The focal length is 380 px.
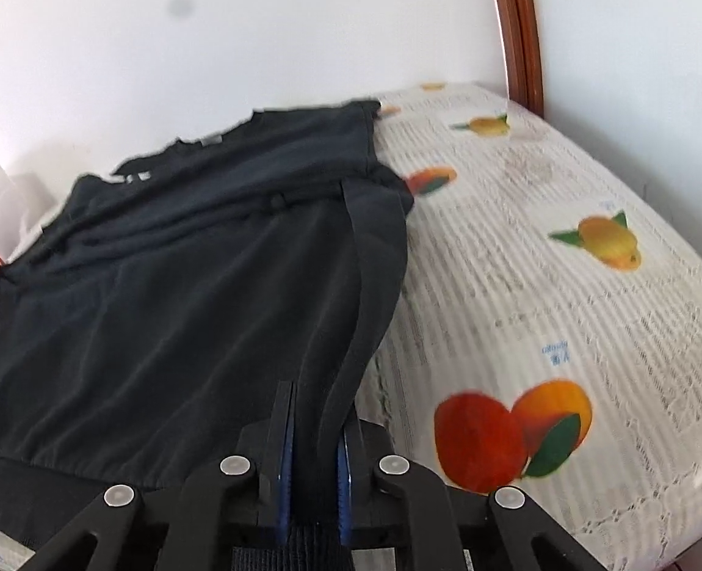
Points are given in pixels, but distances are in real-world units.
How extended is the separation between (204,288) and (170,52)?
1.764 feet

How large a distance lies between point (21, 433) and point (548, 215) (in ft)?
1.45

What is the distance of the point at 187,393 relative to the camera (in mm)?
188

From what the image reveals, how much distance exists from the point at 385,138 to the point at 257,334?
12.49 inches

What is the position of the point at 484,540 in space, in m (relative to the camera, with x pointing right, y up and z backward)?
(0.029, -0.051, -0.061)

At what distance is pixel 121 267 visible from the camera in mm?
293

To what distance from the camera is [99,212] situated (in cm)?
40.9

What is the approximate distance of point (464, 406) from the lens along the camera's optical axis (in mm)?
172

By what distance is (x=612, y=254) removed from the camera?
8.76 inches

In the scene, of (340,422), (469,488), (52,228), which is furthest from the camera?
(52,228)

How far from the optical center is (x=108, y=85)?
1.713 ft

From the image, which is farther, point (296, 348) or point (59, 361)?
point (59, 361)

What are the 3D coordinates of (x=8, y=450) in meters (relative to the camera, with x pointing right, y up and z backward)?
(-0.251, -0.124, -0.170)

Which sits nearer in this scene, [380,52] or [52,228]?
[52,228]

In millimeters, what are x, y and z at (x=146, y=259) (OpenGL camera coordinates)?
(-175, 24, -289)

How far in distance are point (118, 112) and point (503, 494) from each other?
78.1 centimetres

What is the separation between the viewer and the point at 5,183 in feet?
1.74

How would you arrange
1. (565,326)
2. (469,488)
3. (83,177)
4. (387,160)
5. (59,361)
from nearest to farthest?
(469,488), (565,326), (59,361), (387,160), (83,177)

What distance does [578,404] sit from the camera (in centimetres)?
15.6

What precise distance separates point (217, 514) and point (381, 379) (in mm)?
141

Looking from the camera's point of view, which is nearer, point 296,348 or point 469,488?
point 469,488

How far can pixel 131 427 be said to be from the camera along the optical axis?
0.18m

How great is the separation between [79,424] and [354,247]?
217mm
